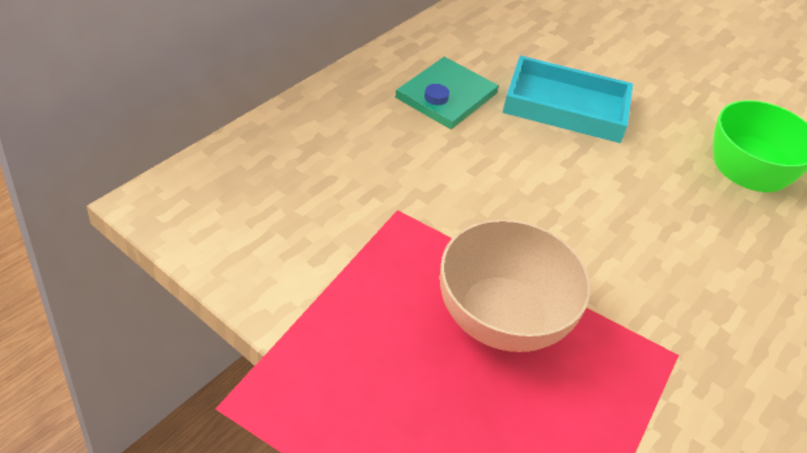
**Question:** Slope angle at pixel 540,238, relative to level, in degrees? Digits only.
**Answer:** 84

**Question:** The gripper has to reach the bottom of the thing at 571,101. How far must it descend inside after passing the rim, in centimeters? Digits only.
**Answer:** 2.0

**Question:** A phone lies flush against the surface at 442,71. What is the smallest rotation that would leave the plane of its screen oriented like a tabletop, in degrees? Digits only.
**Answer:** 0

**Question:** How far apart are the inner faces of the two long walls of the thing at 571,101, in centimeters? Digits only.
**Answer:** 7.5

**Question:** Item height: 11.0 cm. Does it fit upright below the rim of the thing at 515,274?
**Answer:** no

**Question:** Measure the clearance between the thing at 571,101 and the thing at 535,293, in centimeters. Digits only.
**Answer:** 23.0

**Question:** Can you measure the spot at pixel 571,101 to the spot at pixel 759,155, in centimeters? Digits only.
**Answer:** 22.2

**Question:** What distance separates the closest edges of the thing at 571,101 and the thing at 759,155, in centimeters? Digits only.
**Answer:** 9.5

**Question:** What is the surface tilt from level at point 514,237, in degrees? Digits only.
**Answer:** 77

